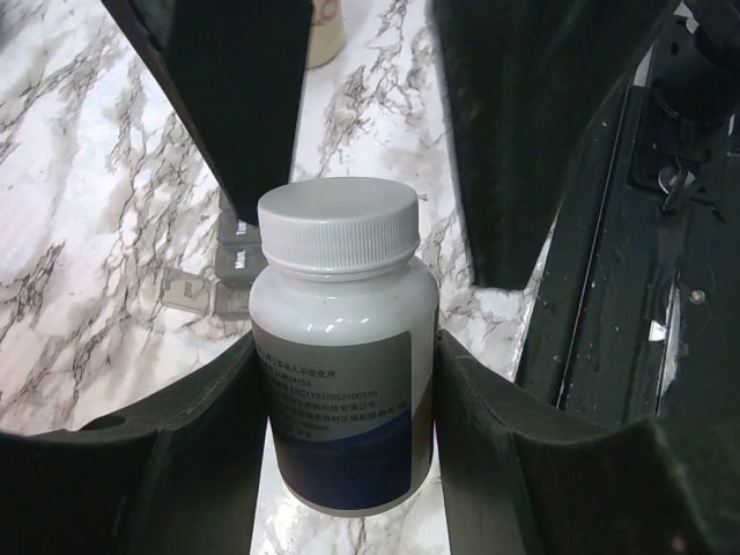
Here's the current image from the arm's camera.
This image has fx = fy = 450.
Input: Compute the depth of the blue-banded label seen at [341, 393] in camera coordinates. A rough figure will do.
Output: The blue-banded label seen at [341, 393] sits about 105 millimetres away.
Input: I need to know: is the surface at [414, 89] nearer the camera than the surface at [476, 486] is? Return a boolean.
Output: false
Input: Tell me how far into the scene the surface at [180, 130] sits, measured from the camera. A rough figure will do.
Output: About 410 millimetres.
